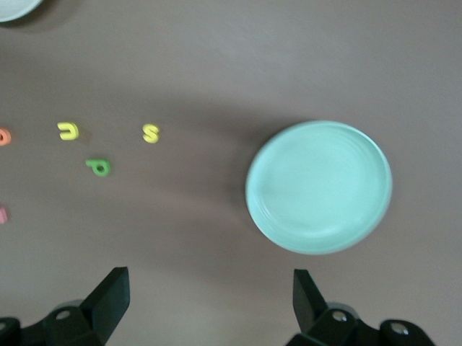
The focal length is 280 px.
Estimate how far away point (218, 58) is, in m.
0.36
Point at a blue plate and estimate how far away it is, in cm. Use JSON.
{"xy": [318, 187], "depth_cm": 41.0}
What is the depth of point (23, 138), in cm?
41.5
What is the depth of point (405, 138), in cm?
38.5
